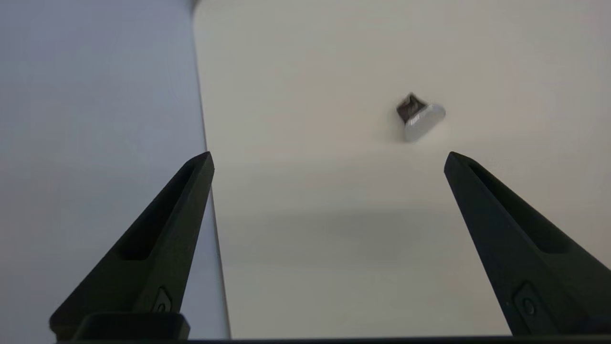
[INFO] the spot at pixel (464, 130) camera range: 24.8 cm
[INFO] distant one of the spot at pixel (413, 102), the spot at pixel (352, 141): The spot at pixel (352, 141)
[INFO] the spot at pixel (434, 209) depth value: 26.1 cm
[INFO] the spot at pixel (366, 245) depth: 28.3 cm
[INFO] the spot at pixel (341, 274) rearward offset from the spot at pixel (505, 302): 20.9 cm
